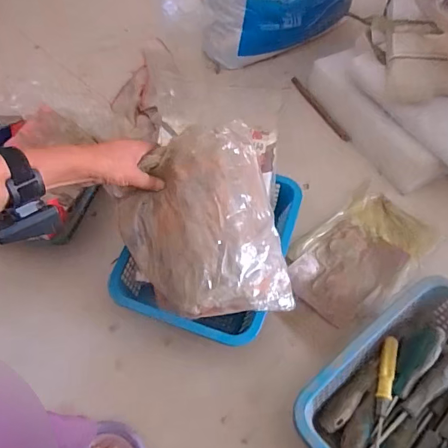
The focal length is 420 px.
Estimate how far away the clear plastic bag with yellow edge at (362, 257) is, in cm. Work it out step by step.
Edges: (404, 210), (308, 306)
Real size ≈ 20.8 cm
Size in pixels = √((404 − 308)² + (306 − 210)²) = 136 px
Depth = focal length × real size ÷ size in pixels = 420 × 20.8 ÷ 136 = 64.2 cm
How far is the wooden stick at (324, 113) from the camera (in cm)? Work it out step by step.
Edges: (292, 78), (348, 141)
Real size ≈ 16.8 cm
Size in pixels = √((348 − 292)² + (141 − 78)²) = 84 px
Depth = focal length × real size ÷ size in pixels = 420 × 16.8 ÷ 84 = 84.0 cm
